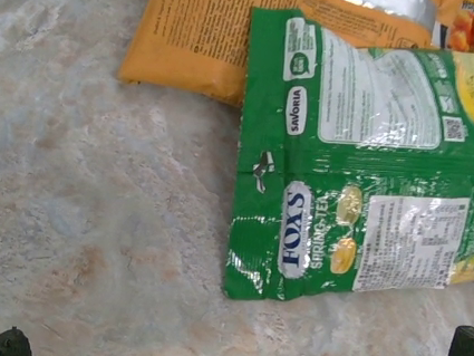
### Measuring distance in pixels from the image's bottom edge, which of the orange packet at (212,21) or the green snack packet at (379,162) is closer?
the green snack packet

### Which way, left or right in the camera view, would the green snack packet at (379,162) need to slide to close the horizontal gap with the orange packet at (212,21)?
left

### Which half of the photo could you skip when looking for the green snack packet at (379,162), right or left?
left

